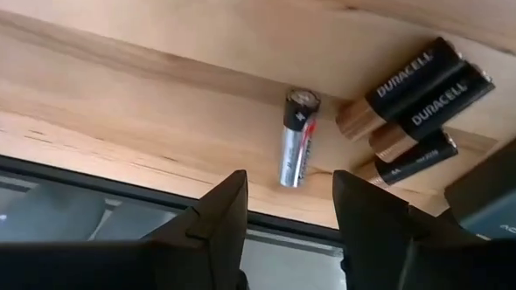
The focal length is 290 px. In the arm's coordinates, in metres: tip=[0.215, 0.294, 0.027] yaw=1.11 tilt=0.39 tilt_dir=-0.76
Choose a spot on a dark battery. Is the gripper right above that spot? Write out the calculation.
Dark battery: pixel (434, 149)
Where the gripper would land: (299, 142)
Gap right in the picture: about 0.057 m
Gap up in the picture: about 0.003 m
Picture right, in the arm's axes = (cos(yaw), sin(yaw)) = (cos(1.11), sin(1.11)) = (0.445, 0.896)
Picture up, in the arm's axes = (-sin(yaw), cos(yaw)) = (-0.896, 0.445)
Move = gap right * picture right + gap up * picture up = 0.057 * (0.445, 0.896) + 0.003 * (-0.896, 0.445) = (0.023, 0.052) m
New position = tip + move = (0.215, 0.294) + (0.023, 0.052) = (0.238, 0.346) m
Distance to move = sqrt(0.023^2 + 0.052^2) = 0.057 m
Lined up (within 0.02 m)? 0.057 >= 0.02, so no
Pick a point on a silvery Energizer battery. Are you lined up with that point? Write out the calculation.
Silvery Energizer battery: pixel (302, 100)
Where the gripper would land: (299, 142)
Gap right in the picture: about 0.000 m
Gap up in the picture: about 0.019 m
Picture right, in the arm's axes = (cos(yaw), sin(yaw)) = (cos(1.11), sin(1.11)) = (0.445, 0.896)
Picture up, in the arm's axes = (-sin(yaw), cos(yaw)) = (-0.896, 0.445)
Move = gap right * picture right + gap up * picture up = 0.000 * (0.445, 0.896) + 0.019 * (-0.896, 0.445) = (-0.017, 0.008) m
New position = tip + move = (0.215, 0.294) + (-0.017, 0.008) = (0.198, 0.302) m
Distance to move = sqrt((-0.017)^2 + 0.008^2) = 0.019 m
Lined up (within 0.02 m)? 0.019 < 0.02, so yes
